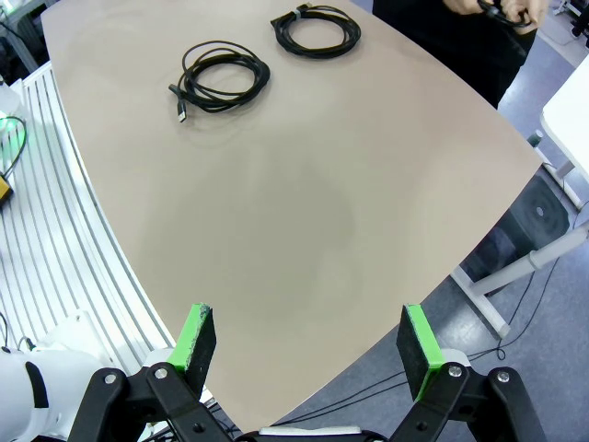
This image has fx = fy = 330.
> So how far is the point at (x=398, y=293) from the silver-tipped coil at (x=254, y=78)? Answer in a sentence.
The segment joining the point at (x=398, y=293) and the silver-tipped coil at (x=254, y=78) has a length of 37.2 centimetres.
> Let me know the depth of the silver-tipped coil at (x=254, y=78). Answer in a sentence.
The image puts the silver-tipped coil at (x=254, y=78) at a depth of 47.4 centimetres.
> Compare the point at (x=478, y=349) with the point at (x=26, y=188): which one is closer to the camera? Answer in a sentence.
Between the point at (x=26, y=188) and the point at (x=478, y=349), the nearer to the camera turns out to be the point at (x=26, y=188).
> What is the depth separation between the point at (x=276, y=266) and the point at (x=14, y=232), the farther of the two? Answer in a sentence.
From the camera, the point at (x=14, y=232) is more distant than the point at (x=276, y=266) by 16.1 centimetres.
> Nearer to camera: the point at (x=317, y=106), or the point at (x=398, y=293)? Answer in a sentence.
Comparing the point at (x=317, y=106) with the point at (x=398, y=293), the nearer to the camera is the point at (x=398, y=293).
> Roughly how far is the point at (x=26, y=188) from the point at (x=478, y=349) in the actual scene? Answer in a sentence.
In the real scene, the point at (x=26, y=188) and the point at (x=478, y=349) are separated by 159.2 centimetres, point to point.
> What's the range from the camera to the point at (x=400, y=52)? Answer in a sentence.
Measured from the camera, the point at (x=400, y=52) is 51.5 centimetres away.
> What is the distance between the point at (x=276, y=266) and the point at (x=317, y=106), measured point to point? Answer in a sentence.
The distance separating the point at (x=276, y=266) and the point at (x=317, y=106) is roughly 24.2 centimetres.
